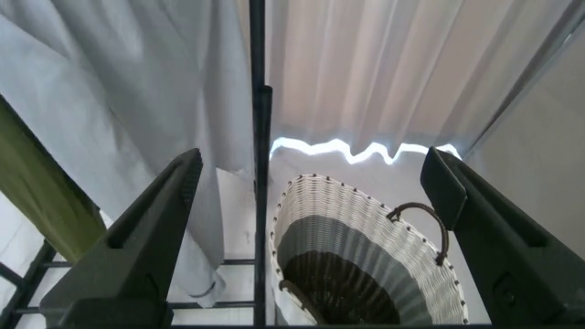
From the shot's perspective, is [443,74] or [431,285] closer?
[431,285]

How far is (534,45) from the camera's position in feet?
3.705

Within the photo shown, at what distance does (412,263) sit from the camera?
27.25 inches

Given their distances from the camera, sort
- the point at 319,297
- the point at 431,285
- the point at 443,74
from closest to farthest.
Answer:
the point at 431,285 < the point at 319,297 < the point at 443,74

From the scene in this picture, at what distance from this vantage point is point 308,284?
0.884 m

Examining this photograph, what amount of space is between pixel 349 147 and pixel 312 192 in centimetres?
76.4

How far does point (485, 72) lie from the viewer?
1204mm

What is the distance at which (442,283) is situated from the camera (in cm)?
60.8

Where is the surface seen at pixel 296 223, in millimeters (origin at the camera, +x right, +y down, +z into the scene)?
(18, 159, 790)

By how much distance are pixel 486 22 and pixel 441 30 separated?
0.166 m

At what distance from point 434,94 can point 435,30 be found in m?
0.294

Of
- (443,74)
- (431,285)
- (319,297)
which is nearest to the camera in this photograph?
(431,285)

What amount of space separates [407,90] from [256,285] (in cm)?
97.5

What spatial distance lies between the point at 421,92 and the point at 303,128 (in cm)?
53.6

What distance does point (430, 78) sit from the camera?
47.42 inches

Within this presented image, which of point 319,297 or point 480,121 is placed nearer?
point 319,297

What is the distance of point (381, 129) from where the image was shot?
4.617 ft

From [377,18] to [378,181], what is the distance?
27.25 inches

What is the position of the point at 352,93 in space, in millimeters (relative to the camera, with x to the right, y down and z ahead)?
(271, -305, 1279)

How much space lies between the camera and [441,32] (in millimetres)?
1063

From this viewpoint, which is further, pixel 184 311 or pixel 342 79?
pixel 342 79

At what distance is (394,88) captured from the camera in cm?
125.4

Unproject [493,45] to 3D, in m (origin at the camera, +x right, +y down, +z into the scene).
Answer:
(0.785, -0.458, 1.122)
